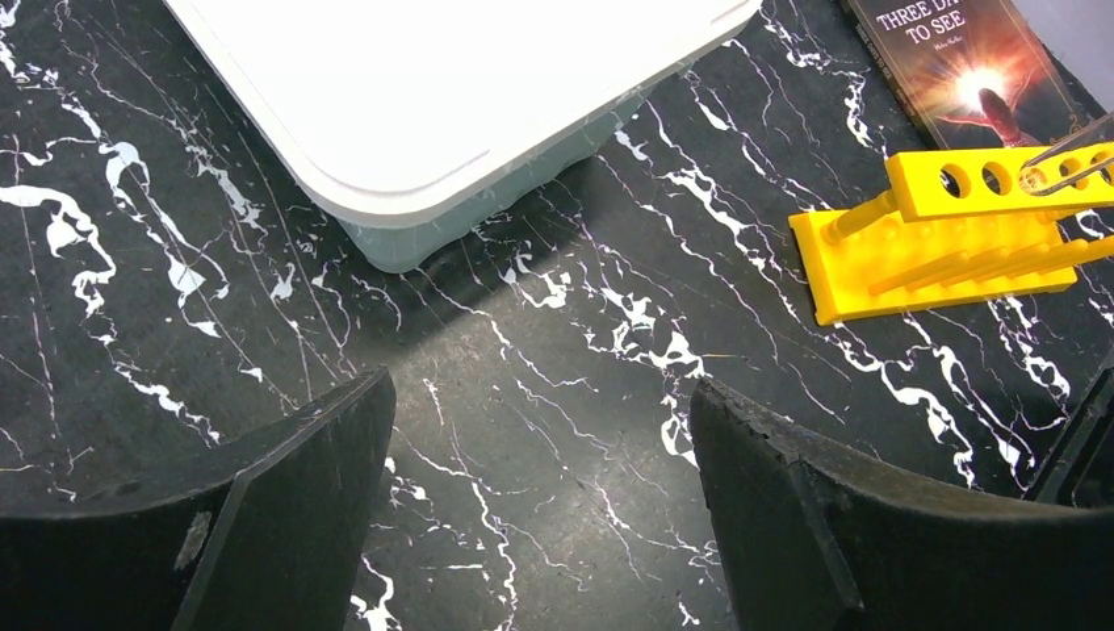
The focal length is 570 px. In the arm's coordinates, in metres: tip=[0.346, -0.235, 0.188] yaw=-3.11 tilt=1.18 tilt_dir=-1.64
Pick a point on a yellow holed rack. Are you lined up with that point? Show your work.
Yellow holed rack: at (976, 255)
Spot straight below the gripper: (463, 440)
Offset right in the image ≈ 0.296 m
Offset up in the image ≈ 0.110 m
Image right, in the arm's axes = (cos(yaw), sin(yaw)) = (cos(-3.11), sin(-3.11)) = (-1.000, -0.032)
Image up, in the arm's axes = (-sin(yaw), cos(yaw)) = (0.032, -1.000)
Move = offset right × image right + offset up × image up = 0.296 × (-1.000, -0.032) + 0.110 × (0.032, -1.000) = (-0.292, -0.119) m
Goal = tip + move = (0.346, -0.235) + (-0.292, -0.119) = (0.054, -0.354) m
Length of the move = √((-0.292)² + (-0.119)²) = 0.315 m
Lined up (within 0.02 m)? 0.315 ≥ 0.02, so no
